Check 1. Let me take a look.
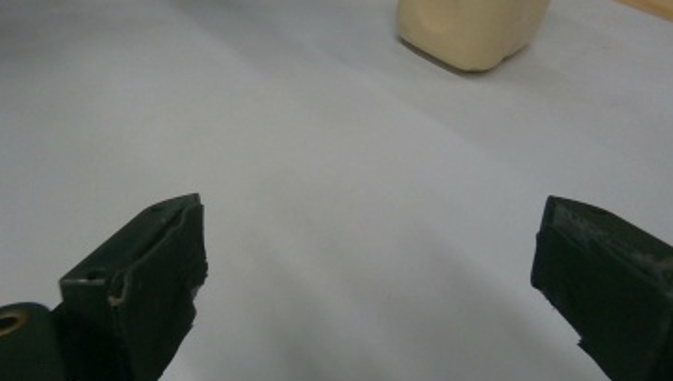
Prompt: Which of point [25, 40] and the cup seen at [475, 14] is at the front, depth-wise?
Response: cup seen at [475, 14]

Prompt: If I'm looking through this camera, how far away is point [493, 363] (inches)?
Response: 6.3

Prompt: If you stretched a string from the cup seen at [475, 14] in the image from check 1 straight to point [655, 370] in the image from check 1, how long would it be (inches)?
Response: 8.8

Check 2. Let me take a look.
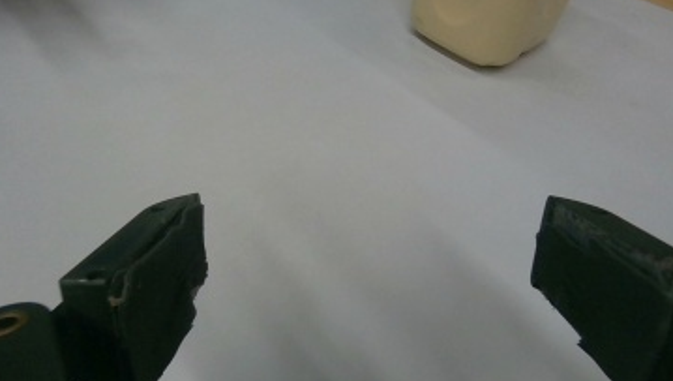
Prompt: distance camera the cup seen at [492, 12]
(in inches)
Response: 9.3

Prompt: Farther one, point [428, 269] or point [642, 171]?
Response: point [642, 171]

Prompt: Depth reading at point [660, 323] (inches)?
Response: 2.5

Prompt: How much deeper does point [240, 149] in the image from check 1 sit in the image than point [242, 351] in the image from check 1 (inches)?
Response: 2.8

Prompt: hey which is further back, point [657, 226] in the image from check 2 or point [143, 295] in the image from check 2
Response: point [657, 226] in the image from check 2

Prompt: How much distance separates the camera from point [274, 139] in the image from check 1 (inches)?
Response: 9.4

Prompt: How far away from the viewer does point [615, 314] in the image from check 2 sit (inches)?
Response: 2.8

